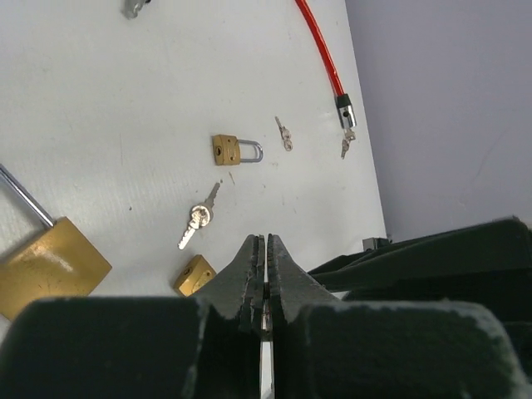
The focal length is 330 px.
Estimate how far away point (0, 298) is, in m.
0.165
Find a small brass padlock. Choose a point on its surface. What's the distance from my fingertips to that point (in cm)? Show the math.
Where the fingertips would meet: at (266, 242), depth ~ 14.9 cm
Small brass padlock: at (226, 145), depth ~ 32.1 cm
Forward = object depth - fingertip depth = 32.1 - 14.9 = 17.2 cm
Right of the fingertips ~ -3.9 cm
Down from the fingertips ~ -7.4 cm
Straight-line distance = sqrt(forward**2 + right**2 + down**2) = sqrt(17.2**2 + (-3.9)**2 + (-7.4)**2) = 19.1 cm
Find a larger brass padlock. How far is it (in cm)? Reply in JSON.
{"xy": [58, 265], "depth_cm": 18.6}
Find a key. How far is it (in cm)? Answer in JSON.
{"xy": [285, 133], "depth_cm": 43.3}
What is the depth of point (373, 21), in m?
0.708
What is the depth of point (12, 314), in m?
0.169
